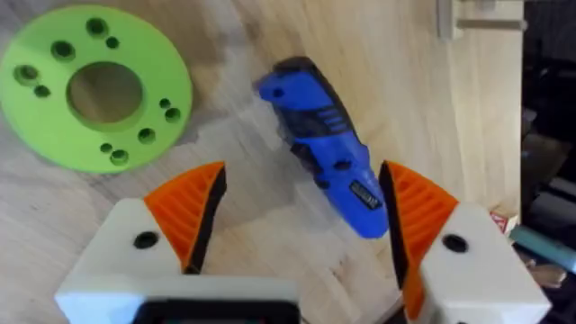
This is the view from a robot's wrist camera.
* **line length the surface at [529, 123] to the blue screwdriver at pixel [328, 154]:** 2.304 m.
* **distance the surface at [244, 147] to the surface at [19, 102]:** 0.135 m.
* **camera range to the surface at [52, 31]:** 0.151 m.
